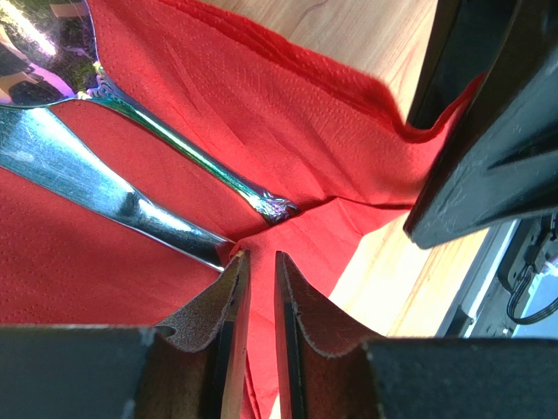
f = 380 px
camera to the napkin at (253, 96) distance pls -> About 14.0 cm
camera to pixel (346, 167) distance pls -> About 16.3 cm
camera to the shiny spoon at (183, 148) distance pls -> About 13.3 cm
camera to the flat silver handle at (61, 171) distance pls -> About 10.9 cm
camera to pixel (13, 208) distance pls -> About 10.4 cm
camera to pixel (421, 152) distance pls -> About 13.8 cm
